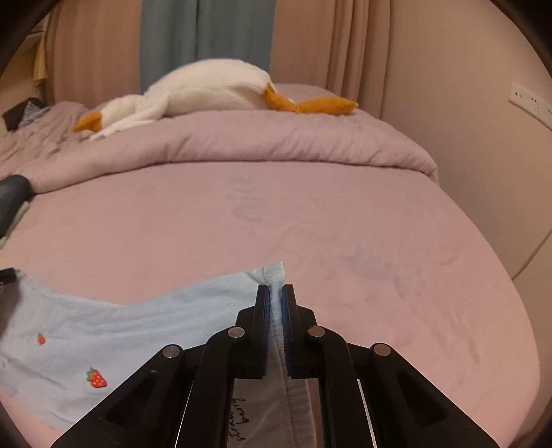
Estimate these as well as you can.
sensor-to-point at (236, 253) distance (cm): 22.6
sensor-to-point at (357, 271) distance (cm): 22.2
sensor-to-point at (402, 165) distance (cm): 43.6
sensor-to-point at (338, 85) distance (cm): 83.4
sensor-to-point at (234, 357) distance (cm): 7.0
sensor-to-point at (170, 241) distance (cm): 22.8
